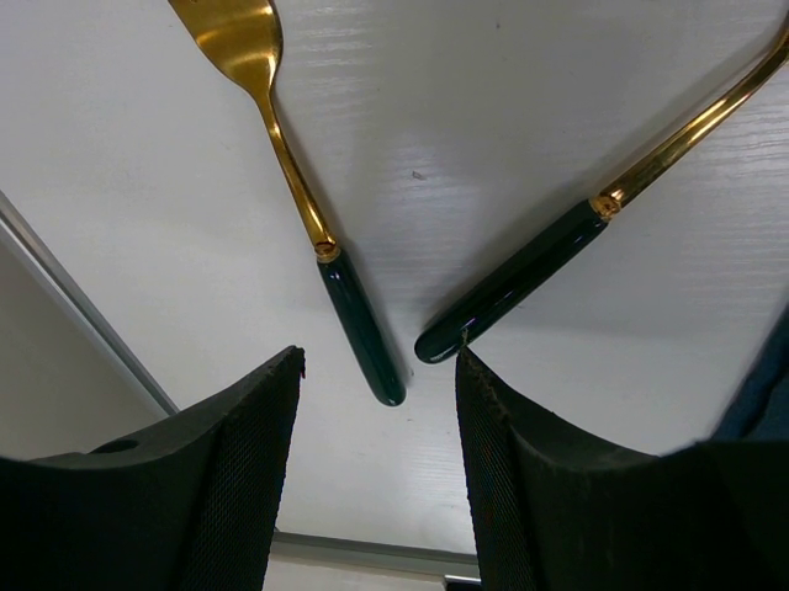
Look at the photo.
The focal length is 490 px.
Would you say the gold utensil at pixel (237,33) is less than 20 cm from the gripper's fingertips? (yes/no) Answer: yes
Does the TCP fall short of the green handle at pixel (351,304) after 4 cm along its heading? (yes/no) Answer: no
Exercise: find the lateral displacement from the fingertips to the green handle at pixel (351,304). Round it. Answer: left by 1 cm
